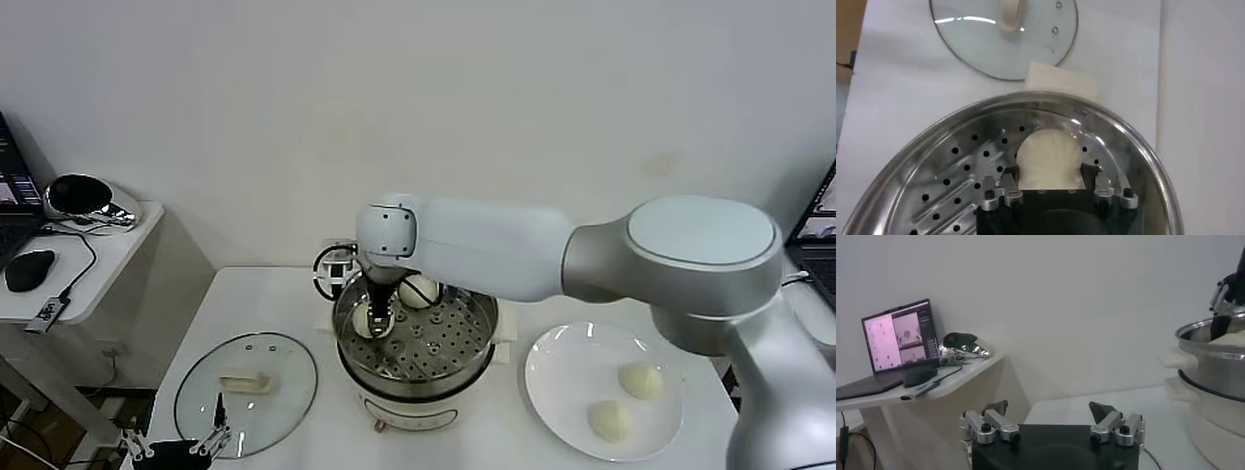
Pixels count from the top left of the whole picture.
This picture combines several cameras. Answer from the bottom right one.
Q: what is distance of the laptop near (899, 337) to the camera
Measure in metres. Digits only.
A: 0.840
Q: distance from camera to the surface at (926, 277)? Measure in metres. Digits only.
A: 0.794
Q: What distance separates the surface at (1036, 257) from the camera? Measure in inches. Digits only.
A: 26.9
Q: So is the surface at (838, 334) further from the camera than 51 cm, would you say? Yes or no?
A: Yes
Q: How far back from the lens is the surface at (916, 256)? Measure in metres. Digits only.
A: 0.783
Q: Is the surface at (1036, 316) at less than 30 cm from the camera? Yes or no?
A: No
